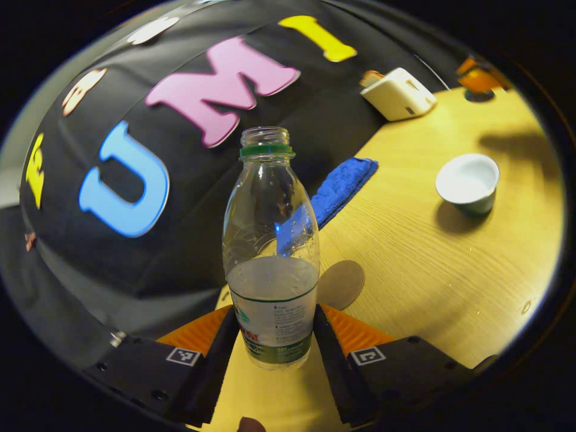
Q: Could you check which is nearer to the camera, the spot at (182, 186) or the spot at (309, 242)?
A: The spot at (309, 242).
Q: Which one is closer to the lens, the spot at (299, 336) or the spot at (183, 203), in this image?
A: The spot at (299, 336).
Q: What is the true 3D distance from the spot at (299, 336) to the spot at (308, 129)?
A: Roughly 53.8 centimeters.
Q: Is distance camera to the spot at (308, 129) smaller than 20 centimeters? (yes/no)
A: No.
Q: Quick check: how far is the spot at (124, 213) from the spot at (307, 78)?
A: Roughly 69.5 centimeters.
Q: What depth would a depth sensor at the camera report for the spot at (307, 78)?
A: Roughly 42.8 centimeters.
Q: How far back from the lens is the spot at (124, 213)?
A: Roughly 41.4 centimeters.
